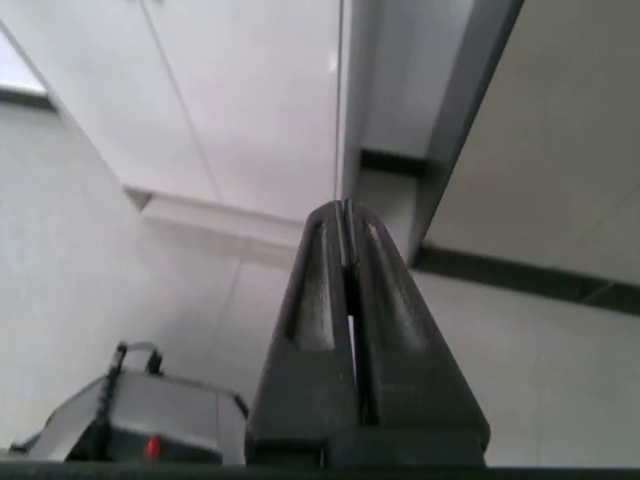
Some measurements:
### From the camera, how far is the surface at (179, 115)?
around 0.779 m

### What depth does the camera see the surface at (18, 334) at?
around 1.086 m

### How far is the surface at (20, 411) from me, looking through this camera?
around 1.010 m

### Compute the depth of the surface at (147, 242) in camera coordinates.
around 1.178 m

### Is the surface at (127, 304) out past 0.64 m from the camera? Reply YES or NO.
YES

### Compare the surface at (566, 422) with the surface at (191, 84): which one is closer to the camera?
the surface at (191, 84)

### Checking: how far is the surface at (20, 411) from the surface at (566, 422)?
around 1.248 m

